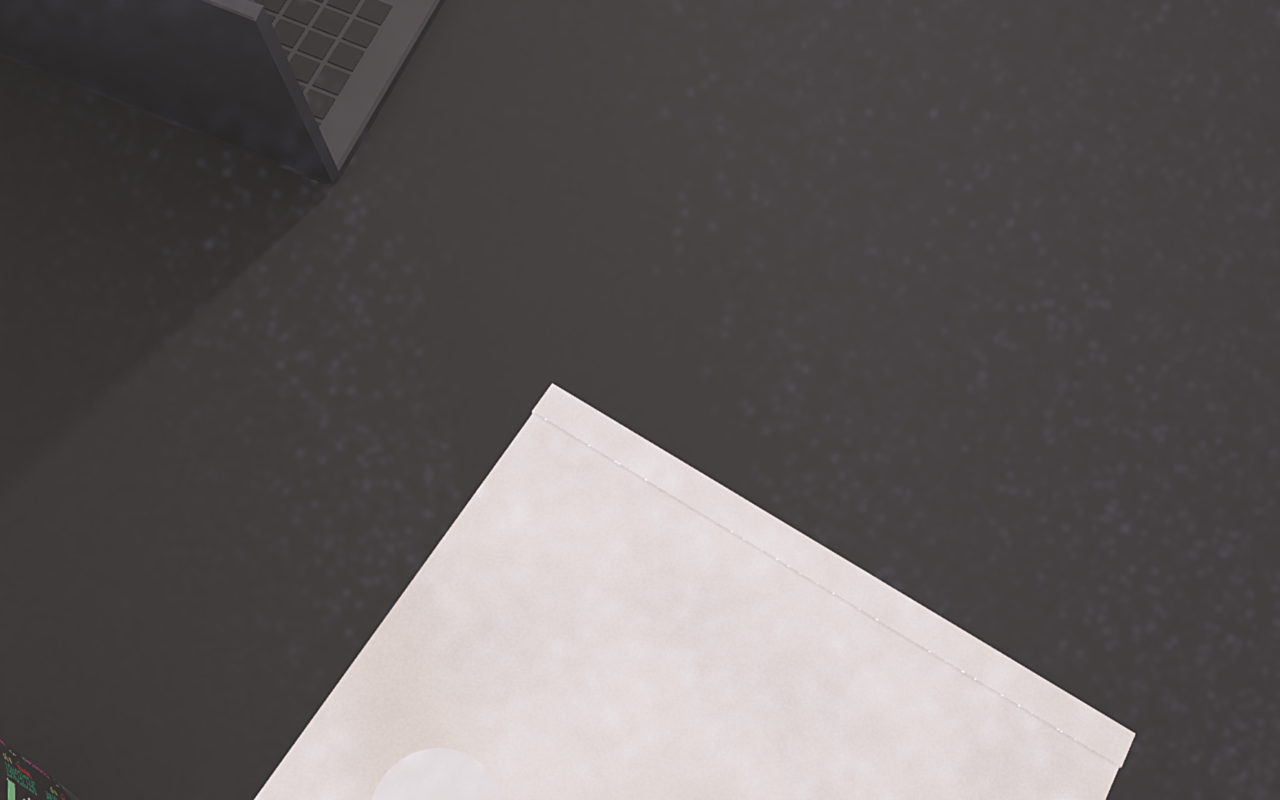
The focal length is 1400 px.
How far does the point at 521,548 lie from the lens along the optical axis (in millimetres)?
438

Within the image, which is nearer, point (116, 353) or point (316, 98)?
point (116, 353)

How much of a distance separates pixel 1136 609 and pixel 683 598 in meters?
0.399

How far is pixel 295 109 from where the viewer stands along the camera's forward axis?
0.691 m

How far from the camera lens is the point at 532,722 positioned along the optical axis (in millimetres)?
415

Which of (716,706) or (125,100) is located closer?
(716,706)

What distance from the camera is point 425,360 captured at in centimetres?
75.5

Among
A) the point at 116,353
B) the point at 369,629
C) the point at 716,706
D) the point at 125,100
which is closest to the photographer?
the point at 716,706

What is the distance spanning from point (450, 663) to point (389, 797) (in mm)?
56

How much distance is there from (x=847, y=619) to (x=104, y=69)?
52.8 cm

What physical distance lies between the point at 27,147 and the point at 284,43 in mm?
154

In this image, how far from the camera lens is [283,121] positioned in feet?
2.350

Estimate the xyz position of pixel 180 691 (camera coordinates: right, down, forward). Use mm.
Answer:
(-217, 138, 665)

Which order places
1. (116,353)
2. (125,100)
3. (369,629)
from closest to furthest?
1. (369,629)
2. (116,353)
3. (125,100)

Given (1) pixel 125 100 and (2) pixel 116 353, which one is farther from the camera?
(1) pixel 125 100

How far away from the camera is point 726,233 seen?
32.07 inches

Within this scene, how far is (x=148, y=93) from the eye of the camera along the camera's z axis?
76.1 cm

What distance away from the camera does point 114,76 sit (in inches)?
29.74

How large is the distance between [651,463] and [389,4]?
19.20 inches

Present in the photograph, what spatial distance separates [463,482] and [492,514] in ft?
0.950

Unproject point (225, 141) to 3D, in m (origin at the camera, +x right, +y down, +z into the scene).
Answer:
(-0.234, -0.146, 0.792)

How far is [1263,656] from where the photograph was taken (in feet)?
2.435

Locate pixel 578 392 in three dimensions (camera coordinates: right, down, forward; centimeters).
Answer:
(-3.3, -0.4, 75.9)
